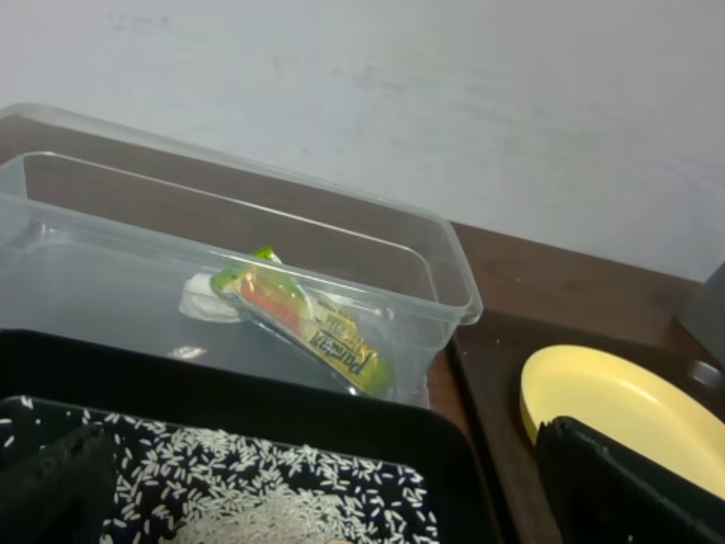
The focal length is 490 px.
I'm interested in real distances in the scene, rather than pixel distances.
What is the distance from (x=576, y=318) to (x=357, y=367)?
1.090 feet

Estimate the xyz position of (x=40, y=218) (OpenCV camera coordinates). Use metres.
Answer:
(-0.157, -0.026, 0.225)

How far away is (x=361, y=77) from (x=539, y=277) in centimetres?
30.6

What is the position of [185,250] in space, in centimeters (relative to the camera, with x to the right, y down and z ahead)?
(-8.9, -1.1, 23.9)

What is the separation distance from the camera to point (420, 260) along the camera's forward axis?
1.238 ft

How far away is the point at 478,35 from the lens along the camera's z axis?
53.5cm

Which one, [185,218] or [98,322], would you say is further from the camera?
[185,218]

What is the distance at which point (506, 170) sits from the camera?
2.030 ft

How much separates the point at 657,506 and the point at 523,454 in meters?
0.30

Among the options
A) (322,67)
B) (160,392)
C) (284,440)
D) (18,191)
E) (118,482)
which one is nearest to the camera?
(118,482)

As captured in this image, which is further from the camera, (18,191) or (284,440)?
(18,191)

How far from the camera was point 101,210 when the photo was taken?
0.36 metres

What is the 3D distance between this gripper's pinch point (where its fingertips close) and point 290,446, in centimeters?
20.1

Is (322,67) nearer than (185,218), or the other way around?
(185,218)

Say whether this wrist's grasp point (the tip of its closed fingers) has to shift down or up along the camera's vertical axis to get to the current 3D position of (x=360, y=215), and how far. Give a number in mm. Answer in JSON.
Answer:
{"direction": "up", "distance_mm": 76}

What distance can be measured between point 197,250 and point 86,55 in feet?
1.33

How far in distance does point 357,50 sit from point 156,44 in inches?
8.44

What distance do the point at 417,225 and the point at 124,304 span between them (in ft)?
0.69

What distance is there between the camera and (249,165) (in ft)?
1.16

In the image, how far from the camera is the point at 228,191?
35.8 cm

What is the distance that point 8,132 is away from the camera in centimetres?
29.9

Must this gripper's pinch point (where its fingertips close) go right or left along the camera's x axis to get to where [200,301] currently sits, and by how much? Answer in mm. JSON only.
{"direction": "left", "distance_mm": 80}

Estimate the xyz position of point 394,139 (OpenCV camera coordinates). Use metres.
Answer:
(0.037, -0.156, 0.585)

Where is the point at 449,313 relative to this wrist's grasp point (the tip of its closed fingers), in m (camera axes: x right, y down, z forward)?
(0.054, -0.012, 0.171)

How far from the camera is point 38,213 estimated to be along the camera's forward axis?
22.4 cm

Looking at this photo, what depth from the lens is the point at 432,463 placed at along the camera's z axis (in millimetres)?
291

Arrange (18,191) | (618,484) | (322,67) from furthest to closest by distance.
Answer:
1. (322,67)
2. (18,191)
3. (618,484)
